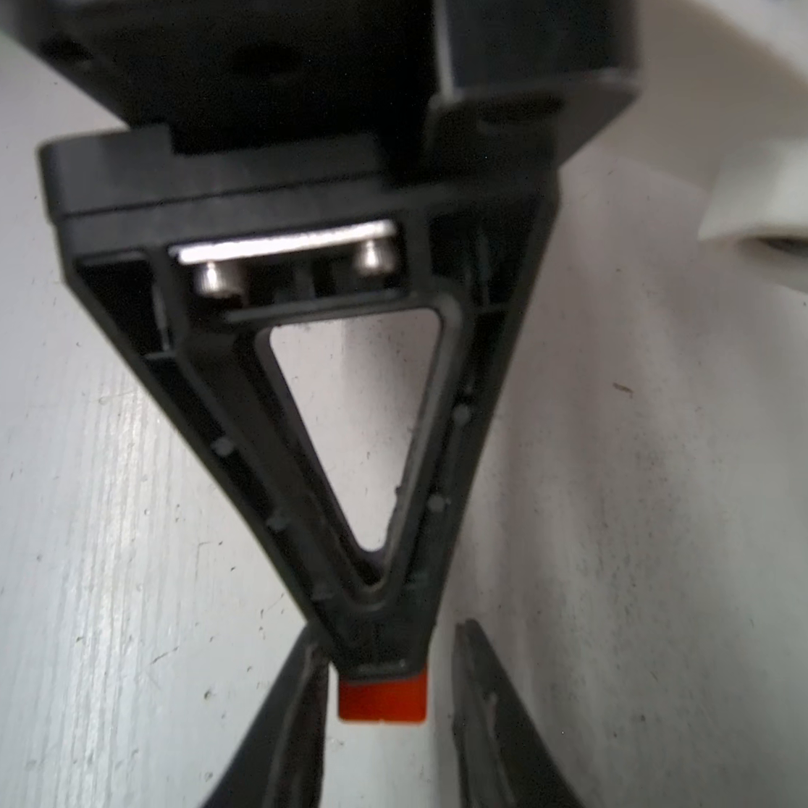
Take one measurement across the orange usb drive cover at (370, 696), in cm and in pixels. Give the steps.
Actual size ≈ 1.6 cm
Opposite edges: (338, 696), (426, 696)
Size in the image = 426 - 338 = 88 px
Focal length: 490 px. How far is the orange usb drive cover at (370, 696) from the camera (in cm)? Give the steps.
Distance from the camera = focal length × actual size / size in the image = 490 × 1.6 / 88 = 8.9 cm
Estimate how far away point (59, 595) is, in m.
0.155
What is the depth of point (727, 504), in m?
0.186
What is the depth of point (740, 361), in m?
0.206
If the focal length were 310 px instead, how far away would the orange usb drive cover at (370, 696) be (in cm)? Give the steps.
Distance from the camera = focal length × actual size / size in the image = 310 × 1.6 / 88 = 5.6 cm
